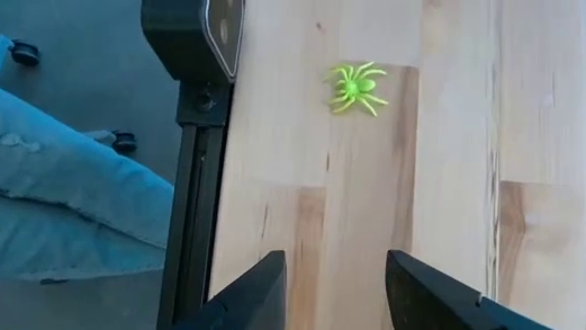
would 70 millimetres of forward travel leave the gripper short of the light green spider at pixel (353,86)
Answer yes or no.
yes

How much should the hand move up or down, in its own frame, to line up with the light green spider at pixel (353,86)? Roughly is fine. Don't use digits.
up: forty-six millimetres

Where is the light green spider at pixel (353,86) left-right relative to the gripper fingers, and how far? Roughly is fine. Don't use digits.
right: twelve millimetres

